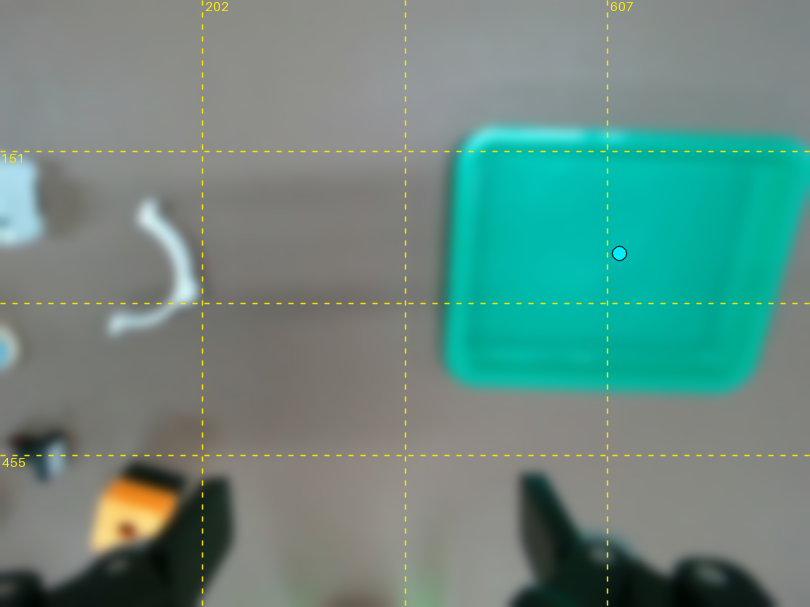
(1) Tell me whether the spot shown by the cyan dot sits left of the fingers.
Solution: No
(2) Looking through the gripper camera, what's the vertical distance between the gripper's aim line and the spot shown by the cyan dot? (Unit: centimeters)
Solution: 7.3 up
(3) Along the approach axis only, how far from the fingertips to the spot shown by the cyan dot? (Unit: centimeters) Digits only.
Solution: 34.8
